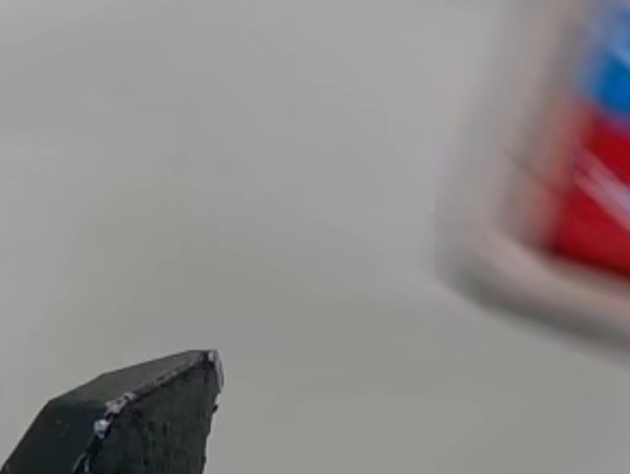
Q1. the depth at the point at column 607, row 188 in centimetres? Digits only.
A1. 14.6

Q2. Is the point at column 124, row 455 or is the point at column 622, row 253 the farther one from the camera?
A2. point at column 622, row 253

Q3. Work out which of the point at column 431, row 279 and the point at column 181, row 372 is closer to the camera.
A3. point at column 181, row 372

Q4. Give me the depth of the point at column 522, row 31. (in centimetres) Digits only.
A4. 17.6

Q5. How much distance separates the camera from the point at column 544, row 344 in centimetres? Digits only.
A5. 13.6

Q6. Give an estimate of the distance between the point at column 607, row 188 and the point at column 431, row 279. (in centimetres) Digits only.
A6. 3.5

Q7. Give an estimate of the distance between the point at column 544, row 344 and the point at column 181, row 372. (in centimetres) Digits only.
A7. 6.8

